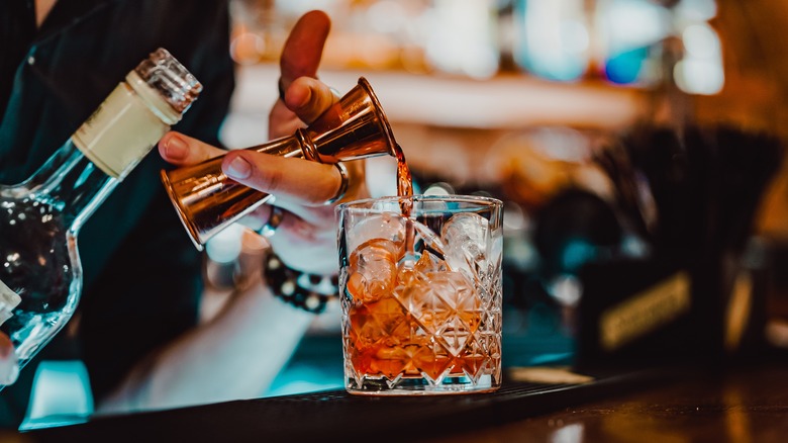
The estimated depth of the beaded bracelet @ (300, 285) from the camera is 76 cm.
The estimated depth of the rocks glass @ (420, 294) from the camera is 56 cm.
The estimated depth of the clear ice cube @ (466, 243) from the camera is 57 cm.
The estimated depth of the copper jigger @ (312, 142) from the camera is 59 cm.
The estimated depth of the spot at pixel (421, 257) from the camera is 57 cm.
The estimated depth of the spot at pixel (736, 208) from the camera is 90 cm.
